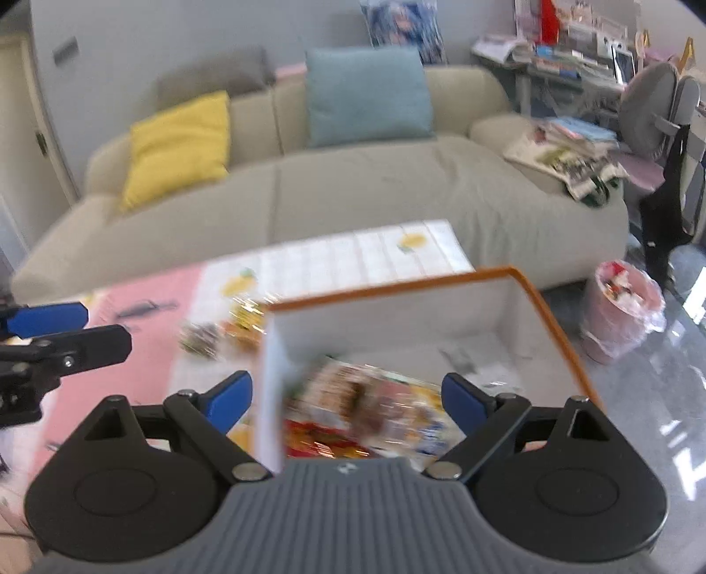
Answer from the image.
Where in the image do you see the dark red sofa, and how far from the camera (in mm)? no dark red sofa in view
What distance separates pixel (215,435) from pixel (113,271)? 895mm
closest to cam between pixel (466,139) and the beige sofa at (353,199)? the beige sofa at (353,199)
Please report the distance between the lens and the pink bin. 612mm
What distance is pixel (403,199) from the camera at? 736mm
